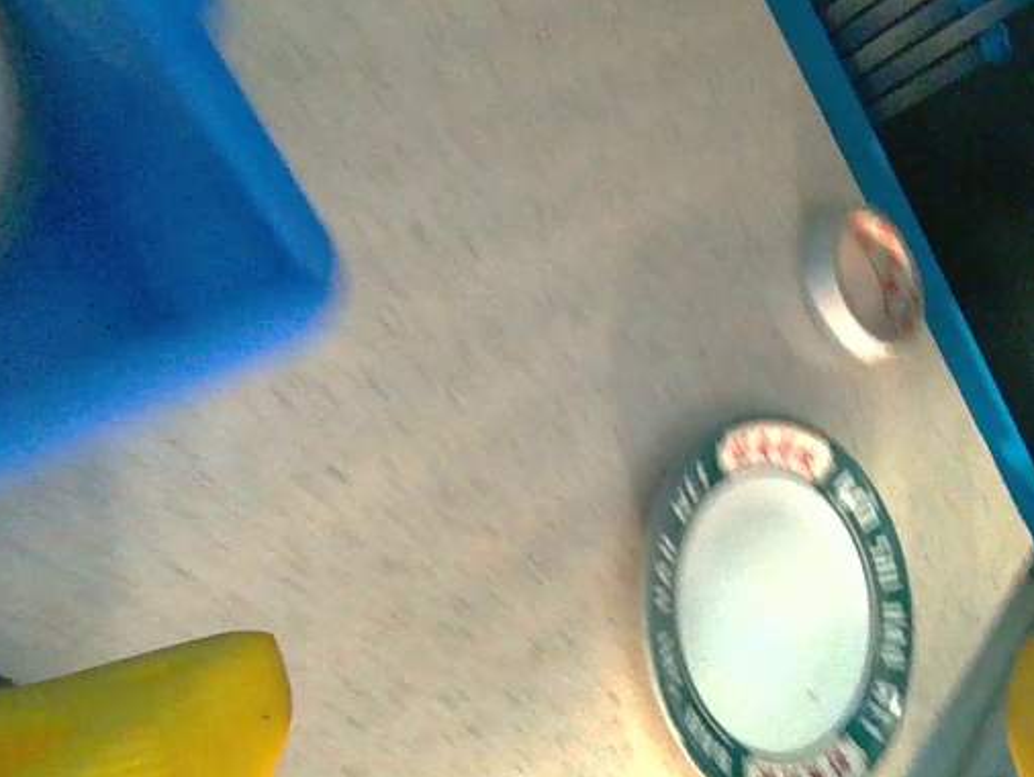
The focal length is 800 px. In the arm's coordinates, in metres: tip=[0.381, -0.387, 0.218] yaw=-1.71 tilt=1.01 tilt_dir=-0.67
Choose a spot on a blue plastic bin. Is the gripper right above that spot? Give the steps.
Blue plastic bin: at (172, 256)
Where the gripper would land: (237, 668)
Gap right in the picture ≈ -0.044 m
Gap up in the picture ≈ 0.108 m
Picture right, in the arm's axes = (cos(yaw), sin(yaw)) = (cos(-1.71), sin(-1.71)) = (-0.139, -0.990)
Picture up, in the arm's axes = (-sin(yaw), cos(yaw)) = (0.990, -0.139)
Move = gap right × picture right + gap up × picture up = -0.044 × (-0.139, -0.990) + 0.108 × (0.990, -0.139) = (0.113, 0.029) m
Goal = tip + move = (0.381, -0.387) + (0.113, 0.029) = (0.494, -0.358) m
Distance to move = √(0.113² + 0.029²) = 0.117 m
Lined up (within 0.02 m)? 0.117 ≥ 0.02, so no
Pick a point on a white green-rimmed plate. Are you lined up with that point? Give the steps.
White green-rimmed plate: at (777, 571)
Where the gripper would land: (237, 668)
Gap right in the picture ≈ 0.238 m
Gap up in the picture ≈ 0.048 m
Picture right, in the arm's axes = (cos(yaw), sin(yaw)) = (cos(-1.71), sin(-1.71)) = (-0.139, -0.990)
Picture up, in the arm's axes = (-sin(yaw), cos(yaw)) = (0.990, -0.139)
Move = gap right × picture right + gap up × picture up = 0.238 × (-0.139, -0.990) + 0.048 × (0.990, -0.139) = (0.014, -0.242) m
Goal = tip + move = (0.381, -0.387) + (0.014, -0.242) = (0.395, -0.629) m
Distance to move = √(0.014² + (-0.242)²) = 0.242 m
Lined up (within 0.02 m)? 0.242 ≥ 0.02, so no
